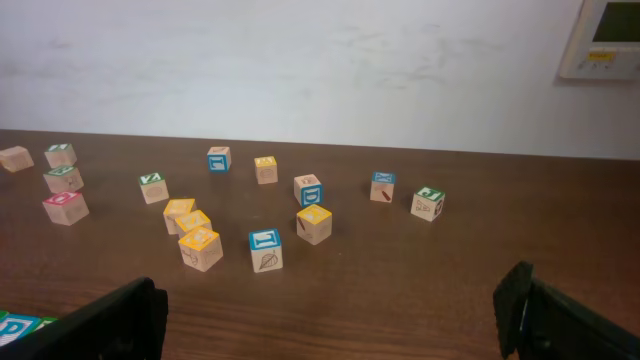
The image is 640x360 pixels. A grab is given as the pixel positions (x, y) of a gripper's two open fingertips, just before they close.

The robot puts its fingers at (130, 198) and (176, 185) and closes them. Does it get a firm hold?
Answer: Yes

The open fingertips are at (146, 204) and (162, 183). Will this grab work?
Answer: Yes

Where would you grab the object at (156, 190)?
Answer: [[134, 197], [172, 186]]

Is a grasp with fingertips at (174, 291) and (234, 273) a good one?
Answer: No

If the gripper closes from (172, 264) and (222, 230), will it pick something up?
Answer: Yes

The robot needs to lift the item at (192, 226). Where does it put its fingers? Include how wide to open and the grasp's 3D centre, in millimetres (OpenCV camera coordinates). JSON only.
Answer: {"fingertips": [[170, 258], [224, 237]], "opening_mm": 60, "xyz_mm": [-130, 76, 355]}

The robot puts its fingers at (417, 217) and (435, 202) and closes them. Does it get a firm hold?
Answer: Yes

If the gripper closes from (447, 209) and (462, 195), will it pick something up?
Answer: No

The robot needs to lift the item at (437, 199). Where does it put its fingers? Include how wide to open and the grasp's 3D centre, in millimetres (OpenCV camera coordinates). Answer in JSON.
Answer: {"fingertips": [[405, 202], [448, 219]], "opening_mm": 58, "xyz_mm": [141, 41, 420]}

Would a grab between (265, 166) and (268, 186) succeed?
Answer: Yes

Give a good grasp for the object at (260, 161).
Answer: [[253, 182], [279, 170]]

